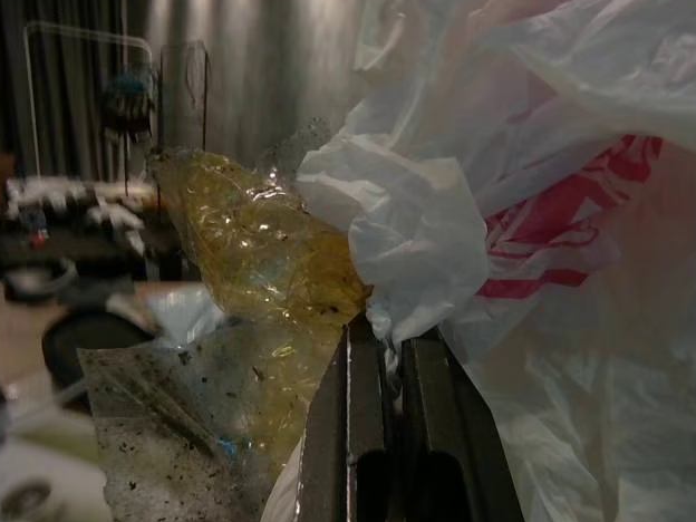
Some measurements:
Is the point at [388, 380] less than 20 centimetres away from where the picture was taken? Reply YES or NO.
YES
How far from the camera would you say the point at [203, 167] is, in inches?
5.1 inches.
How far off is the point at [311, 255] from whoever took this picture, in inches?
Roughly 4.5 inches.
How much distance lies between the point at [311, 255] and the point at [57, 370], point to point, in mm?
Close to 321 millimetres.
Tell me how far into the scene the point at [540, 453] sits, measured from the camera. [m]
Somewhere near 0.109 metres.
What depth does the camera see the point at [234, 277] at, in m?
Depth: 0.120 metres.
